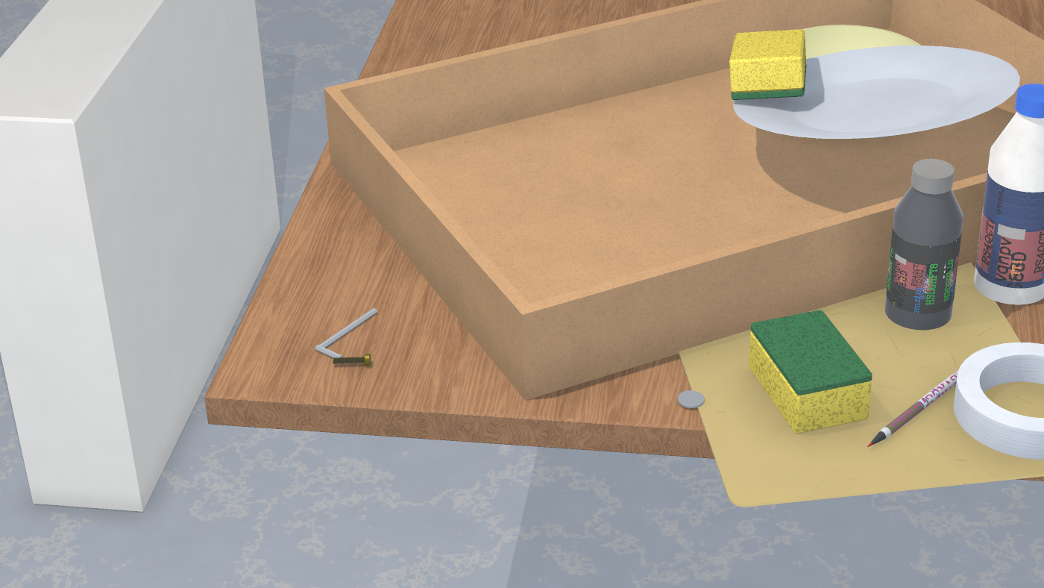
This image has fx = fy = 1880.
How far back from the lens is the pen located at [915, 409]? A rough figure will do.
Around 1.3 metres.
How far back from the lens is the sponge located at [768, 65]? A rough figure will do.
Around 1.6 metres.
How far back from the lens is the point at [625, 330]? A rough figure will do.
Around 1.4 metres.
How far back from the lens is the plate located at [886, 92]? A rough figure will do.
Around 1.6 metres.
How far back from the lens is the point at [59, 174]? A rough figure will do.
Around 2.4 metres.
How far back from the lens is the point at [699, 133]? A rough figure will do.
Around 1.7 metres.
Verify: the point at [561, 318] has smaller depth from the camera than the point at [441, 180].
Yes
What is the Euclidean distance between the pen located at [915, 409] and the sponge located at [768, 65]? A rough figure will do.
0.4 metres
